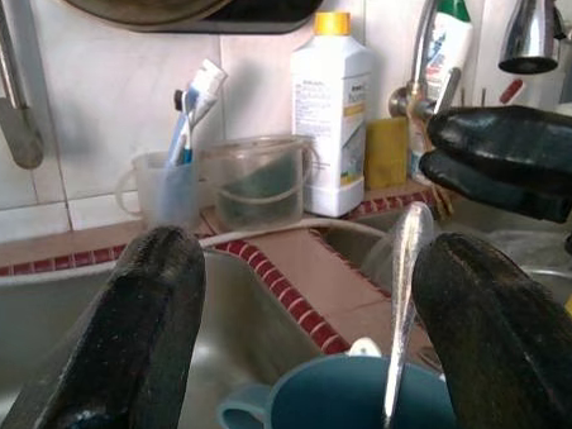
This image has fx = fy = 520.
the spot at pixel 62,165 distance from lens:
0.547 m.
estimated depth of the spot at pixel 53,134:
0.531 m.
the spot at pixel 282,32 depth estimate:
0.595 m.
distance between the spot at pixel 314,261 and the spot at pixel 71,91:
0.308 m.
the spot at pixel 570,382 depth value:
0.061 m.
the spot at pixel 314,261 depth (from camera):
0.506 m.
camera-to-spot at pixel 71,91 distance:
0.525 m.
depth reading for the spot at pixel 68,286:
0.501 m.
